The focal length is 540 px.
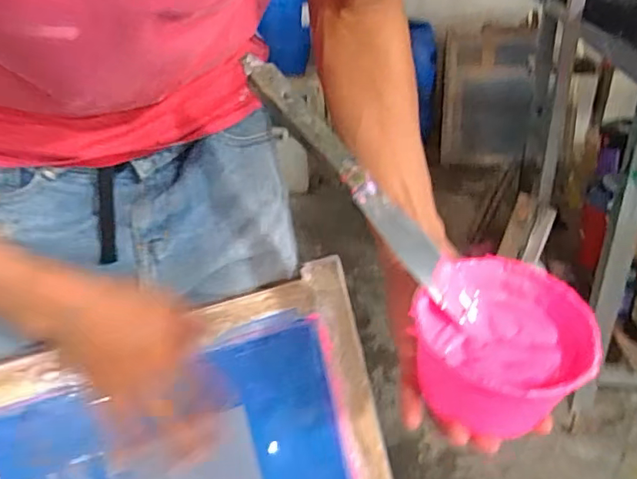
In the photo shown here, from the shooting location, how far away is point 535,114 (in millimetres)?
1453

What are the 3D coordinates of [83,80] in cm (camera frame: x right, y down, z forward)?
(-13.3, -9.0, 31.2)

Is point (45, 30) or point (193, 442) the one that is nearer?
point (45, 30)

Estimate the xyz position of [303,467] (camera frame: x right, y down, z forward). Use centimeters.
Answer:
(-1.4, 22.4, 53.4)

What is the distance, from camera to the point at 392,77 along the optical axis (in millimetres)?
448

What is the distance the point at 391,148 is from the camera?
44.7 centimetres

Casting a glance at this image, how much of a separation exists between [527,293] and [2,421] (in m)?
0.43

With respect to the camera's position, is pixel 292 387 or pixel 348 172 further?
pixel 292 387

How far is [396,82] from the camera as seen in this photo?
44.9 cm

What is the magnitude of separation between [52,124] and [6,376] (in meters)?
0.21

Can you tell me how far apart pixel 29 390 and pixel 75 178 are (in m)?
0.18

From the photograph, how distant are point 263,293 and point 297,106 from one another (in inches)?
8.49

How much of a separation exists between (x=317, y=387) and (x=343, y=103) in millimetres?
278

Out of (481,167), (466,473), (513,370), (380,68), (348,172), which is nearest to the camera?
(513,370)

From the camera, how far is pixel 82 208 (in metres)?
0.49

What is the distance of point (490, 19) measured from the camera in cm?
195.3

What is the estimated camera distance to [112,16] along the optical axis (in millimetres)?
260

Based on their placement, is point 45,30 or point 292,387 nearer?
point 45,30

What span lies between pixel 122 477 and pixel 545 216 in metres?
1.05

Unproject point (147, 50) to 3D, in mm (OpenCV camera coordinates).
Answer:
(-92, -102, 297)

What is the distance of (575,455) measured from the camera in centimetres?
105.3

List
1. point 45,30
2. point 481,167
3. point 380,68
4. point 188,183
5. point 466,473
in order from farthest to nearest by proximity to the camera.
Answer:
point 481,167 > point 466,473 > point 188,183 > point 380,68 > point 45,30

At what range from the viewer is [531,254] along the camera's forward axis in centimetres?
124.8
